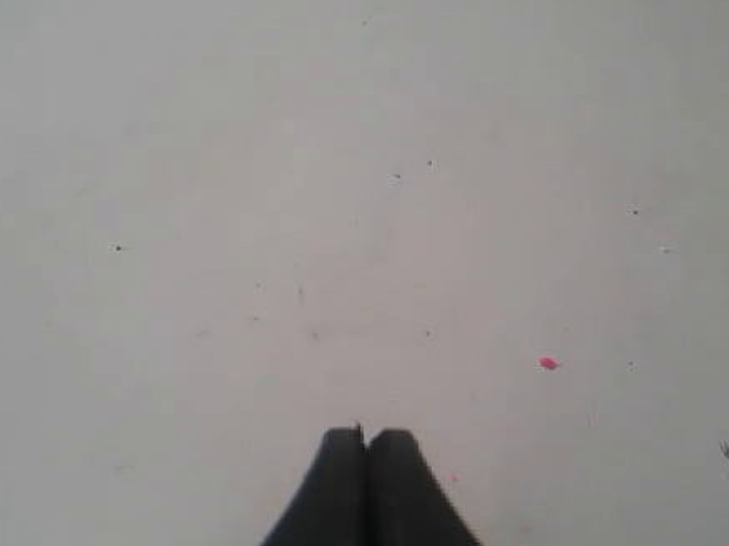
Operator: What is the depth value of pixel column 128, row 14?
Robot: Depth: 349 millimeters.
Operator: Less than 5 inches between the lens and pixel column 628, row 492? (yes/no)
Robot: No
